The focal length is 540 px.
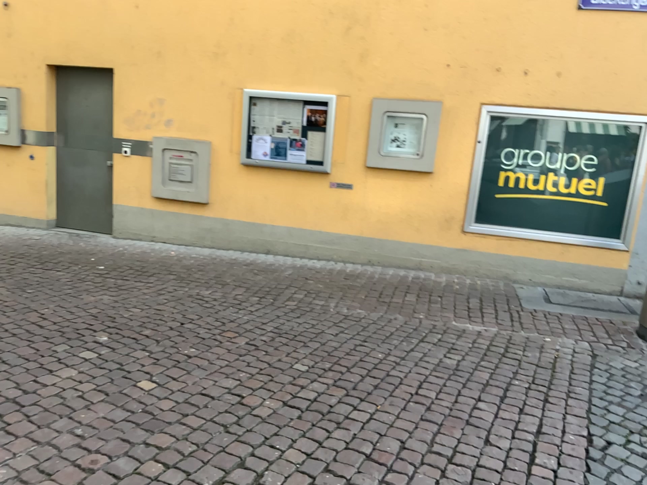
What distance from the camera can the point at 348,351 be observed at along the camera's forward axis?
11.4ft

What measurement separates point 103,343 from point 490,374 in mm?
2368

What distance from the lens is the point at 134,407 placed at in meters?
2.61

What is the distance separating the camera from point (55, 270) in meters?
4.98

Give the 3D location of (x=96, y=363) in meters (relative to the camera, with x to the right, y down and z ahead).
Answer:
(-1.25, 0.68, 3.04)

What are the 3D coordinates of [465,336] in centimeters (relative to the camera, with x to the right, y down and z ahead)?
(106, 67, 388)

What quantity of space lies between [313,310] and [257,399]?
5.02ft

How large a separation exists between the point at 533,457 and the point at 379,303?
7.40 ft

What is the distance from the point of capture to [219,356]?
3275mm

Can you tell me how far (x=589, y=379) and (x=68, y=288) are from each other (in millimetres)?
3894

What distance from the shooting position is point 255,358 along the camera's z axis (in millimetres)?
3268

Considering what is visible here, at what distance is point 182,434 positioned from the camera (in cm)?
239

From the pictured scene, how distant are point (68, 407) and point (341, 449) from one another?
1.31 meters

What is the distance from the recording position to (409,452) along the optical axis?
2.35 meters

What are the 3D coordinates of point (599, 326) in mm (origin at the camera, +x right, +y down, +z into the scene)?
(2244, 665, 4305)

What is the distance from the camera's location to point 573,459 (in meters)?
2.38

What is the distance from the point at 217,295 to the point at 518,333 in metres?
2.39

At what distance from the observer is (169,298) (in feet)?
14.3
